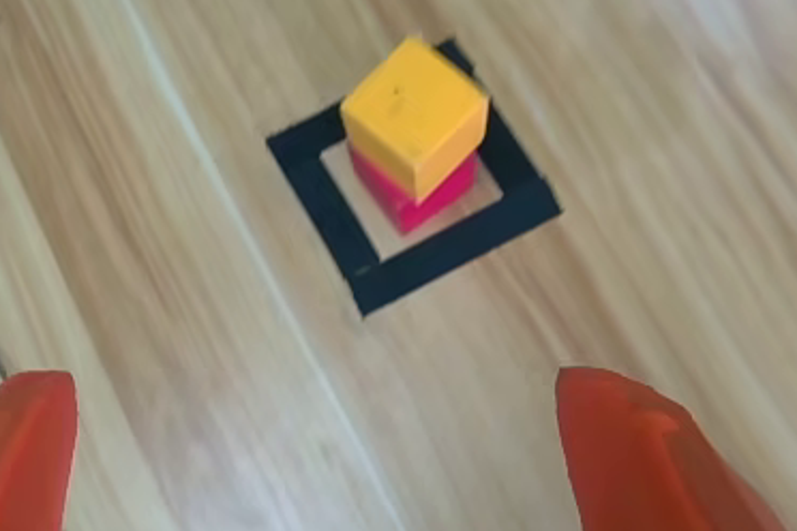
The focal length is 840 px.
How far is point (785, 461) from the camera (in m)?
0.34
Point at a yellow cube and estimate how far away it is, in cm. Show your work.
Position in the image: (416, 118)
Edges: (371, 73), (459, 161)
Size in pixels = √((459 - 371)² + (161 - 73)²) = 124 px
True size ≈ 4.9 cm
Distance = focal length · true size / size in pixels = 840 · 4.9 / 124 = 33.2 cm
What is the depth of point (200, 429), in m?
0.39
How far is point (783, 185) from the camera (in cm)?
36.3
